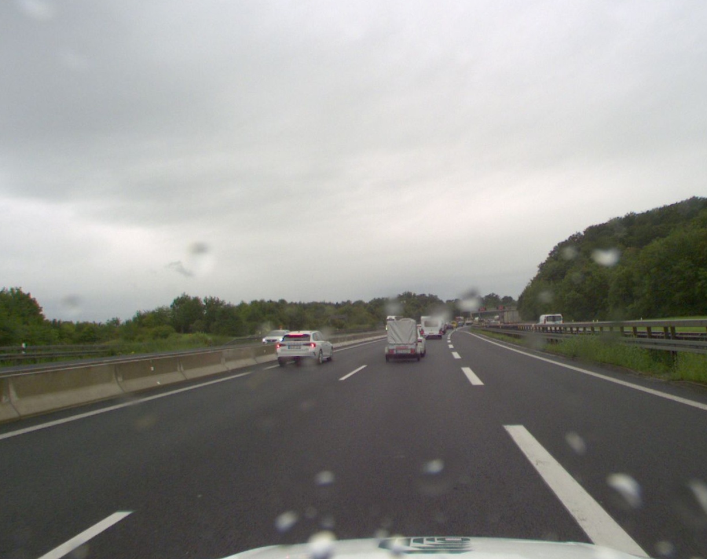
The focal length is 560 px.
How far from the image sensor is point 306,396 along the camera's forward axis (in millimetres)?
12810

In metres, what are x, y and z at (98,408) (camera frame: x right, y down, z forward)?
(-5.18, 2.66, 12.12)

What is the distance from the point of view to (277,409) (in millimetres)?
10844

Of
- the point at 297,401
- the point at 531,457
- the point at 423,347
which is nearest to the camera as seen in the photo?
the point at 531,457

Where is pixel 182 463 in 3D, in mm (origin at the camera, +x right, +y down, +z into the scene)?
(-1923, 2097, 6577)

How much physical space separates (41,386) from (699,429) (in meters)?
11.9

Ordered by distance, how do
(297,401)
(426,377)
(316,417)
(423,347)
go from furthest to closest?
(423,347), (426,377), (297,401), (316,417)

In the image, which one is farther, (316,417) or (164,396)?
(164,396)

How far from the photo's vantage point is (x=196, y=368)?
745 inches

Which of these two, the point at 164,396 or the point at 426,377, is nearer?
the point at 164,396

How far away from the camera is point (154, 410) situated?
444 inches

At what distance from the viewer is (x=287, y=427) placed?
863 cm

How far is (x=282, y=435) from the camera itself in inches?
318

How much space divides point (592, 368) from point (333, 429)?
12520mm

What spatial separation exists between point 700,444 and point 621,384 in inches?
267

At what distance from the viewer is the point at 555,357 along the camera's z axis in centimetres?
2383

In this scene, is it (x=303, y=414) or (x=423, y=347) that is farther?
(x=423, y=347)

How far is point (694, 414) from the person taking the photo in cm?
847

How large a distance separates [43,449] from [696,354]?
535 inches

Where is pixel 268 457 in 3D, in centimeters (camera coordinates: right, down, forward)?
(-96, 209, 663)

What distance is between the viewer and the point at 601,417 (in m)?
8.34

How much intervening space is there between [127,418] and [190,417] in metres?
1.14

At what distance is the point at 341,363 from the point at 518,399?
1379cm
